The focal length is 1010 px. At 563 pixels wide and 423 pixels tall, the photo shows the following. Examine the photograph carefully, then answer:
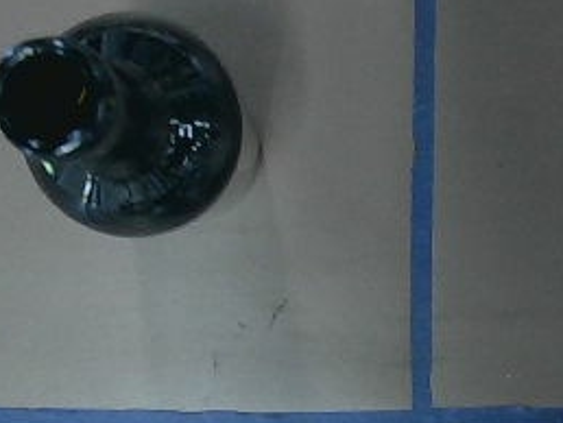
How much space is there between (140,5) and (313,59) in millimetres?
83

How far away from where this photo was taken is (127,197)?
318mm

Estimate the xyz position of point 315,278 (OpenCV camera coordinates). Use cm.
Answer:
(1.6, 3.2, 47.9)

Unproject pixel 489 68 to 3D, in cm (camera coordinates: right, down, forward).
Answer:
(9.7, -6.6, 47.6)

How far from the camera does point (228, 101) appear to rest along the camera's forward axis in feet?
1.121

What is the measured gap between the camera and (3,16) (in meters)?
0.482

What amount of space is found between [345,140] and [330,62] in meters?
0.037

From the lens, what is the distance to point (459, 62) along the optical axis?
476 mm

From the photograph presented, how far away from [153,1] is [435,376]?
0.220 m

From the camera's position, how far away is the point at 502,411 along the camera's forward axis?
1.566ft

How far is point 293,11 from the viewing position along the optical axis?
47.8cm

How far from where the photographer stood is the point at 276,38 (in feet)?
1.570

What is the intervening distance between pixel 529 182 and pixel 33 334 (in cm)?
24.6

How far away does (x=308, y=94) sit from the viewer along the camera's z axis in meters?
0.478

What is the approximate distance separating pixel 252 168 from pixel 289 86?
0.138ft

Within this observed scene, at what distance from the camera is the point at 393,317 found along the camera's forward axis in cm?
47.8

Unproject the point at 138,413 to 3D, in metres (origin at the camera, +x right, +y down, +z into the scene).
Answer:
(-0.069, 0.097, 0.482)

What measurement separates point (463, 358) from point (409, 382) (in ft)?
0.093
